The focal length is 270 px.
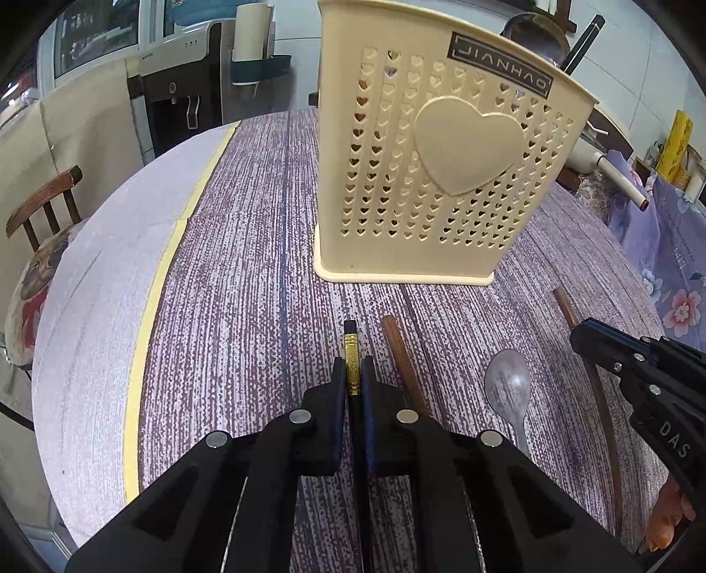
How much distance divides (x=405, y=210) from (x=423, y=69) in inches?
2.87

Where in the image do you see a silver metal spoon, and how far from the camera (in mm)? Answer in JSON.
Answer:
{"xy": [508, 388], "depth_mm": 122}

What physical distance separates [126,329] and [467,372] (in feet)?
0.692

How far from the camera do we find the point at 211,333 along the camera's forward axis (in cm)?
13.6

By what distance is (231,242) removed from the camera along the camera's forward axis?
182mm

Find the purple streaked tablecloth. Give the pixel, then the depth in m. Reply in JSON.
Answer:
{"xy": [247, 309], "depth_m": 0.149}

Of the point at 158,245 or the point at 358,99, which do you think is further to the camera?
the point at 158,245

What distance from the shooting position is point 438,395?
0.426ft

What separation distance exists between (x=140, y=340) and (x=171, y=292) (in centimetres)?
3.9

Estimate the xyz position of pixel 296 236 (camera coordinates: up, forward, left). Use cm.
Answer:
(4.4, 19.2, 4.2)

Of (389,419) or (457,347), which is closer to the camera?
(389,419)

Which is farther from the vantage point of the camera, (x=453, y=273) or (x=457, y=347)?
(x=453, y=273)

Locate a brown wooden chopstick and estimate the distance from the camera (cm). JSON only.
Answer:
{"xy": [399, 353], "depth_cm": 14.2}

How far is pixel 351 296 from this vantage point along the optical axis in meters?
0.163

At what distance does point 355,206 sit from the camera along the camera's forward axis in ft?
0.420

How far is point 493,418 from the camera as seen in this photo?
0.402ft

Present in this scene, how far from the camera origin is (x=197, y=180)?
0.772 ft

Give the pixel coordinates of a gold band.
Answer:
(352, 353)

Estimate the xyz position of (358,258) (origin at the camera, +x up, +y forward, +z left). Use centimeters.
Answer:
(2.2, 15.8, -0.3)

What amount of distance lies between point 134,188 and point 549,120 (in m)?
0.383

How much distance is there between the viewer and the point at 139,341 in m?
0.124
